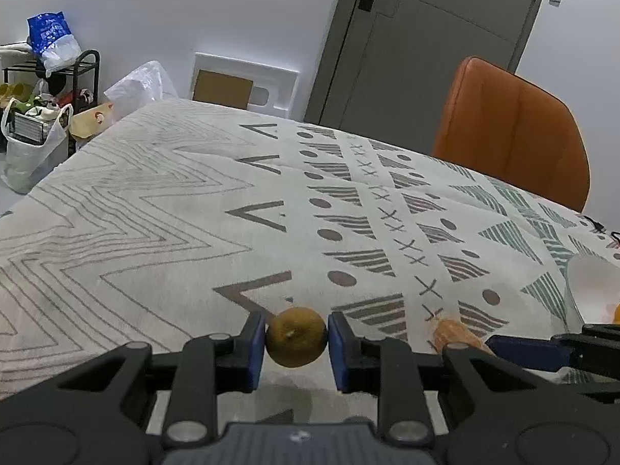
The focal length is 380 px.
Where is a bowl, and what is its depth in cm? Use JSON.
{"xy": [597, 283], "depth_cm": 28.3}
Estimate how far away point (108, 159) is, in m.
0.28
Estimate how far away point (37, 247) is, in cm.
18.6
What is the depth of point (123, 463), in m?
0.05
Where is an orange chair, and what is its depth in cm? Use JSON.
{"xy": [513, 131], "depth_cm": 72.6}
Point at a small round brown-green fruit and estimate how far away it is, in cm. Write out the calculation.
Pixel: (296, 337)
Edge pixels: (296, 306), (296, 368)
Apparent span = 368 − 306 = 62 px
Physical span ≈ 2.3 cm
Depth = focal length × physical span ÷ apparent span = 380 × 2.3 ÷ 62 = 14.1 cm
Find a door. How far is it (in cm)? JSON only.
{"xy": [435, 3], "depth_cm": 133.6}
